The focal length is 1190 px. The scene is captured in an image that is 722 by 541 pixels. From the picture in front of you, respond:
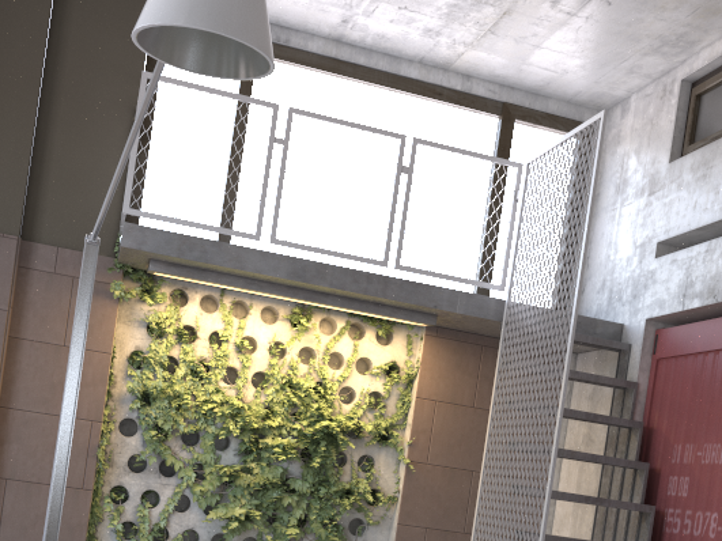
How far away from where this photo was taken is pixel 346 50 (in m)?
9.81

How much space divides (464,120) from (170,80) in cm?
258

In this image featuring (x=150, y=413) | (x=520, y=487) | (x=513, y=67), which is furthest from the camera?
(x=513, y=67)

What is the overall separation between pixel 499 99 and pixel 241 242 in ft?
7.91

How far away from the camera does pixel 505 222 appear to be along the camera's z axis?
995 cm

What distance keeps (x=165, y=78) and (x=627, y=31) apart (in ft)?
10.3

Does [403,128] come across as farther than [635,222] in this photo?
Yes

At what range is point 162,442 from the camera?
9.06m

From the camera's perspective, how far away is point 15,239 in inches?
347

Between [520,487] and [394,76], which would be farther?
[394,76]

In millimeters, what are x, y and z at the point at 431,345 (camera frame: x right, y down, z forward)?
(551, 583, 9443)

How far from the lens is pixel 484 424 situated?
31.0 ft

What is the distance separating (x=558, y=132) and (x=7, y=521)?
17.4ft

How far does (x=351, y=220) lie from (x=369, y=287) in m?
1.21

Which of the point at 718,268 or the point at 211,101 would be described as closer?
the point at 718,268

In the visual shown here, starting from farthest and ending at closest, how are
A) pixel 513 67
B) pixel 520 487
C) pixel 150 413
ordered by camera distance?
1. pixel 513 67
2. pixel 150 413
3. pixel 520 487

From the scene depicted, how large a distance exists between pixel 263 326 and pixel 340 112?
178 centimetres

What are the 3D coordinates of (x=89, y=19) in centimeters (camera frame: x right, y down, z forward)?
(-191, -172, 928)

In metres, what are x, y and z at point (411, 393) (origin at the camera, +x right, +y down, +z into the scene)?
(0.39, 0.96, 9.51)

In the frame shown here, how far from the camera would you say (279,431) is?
9209 millimetres

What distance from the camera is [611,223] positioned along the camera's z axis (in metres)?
9.63

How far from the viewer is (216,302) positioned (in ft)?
30.9

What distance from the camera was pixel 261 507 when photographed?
9111 mm
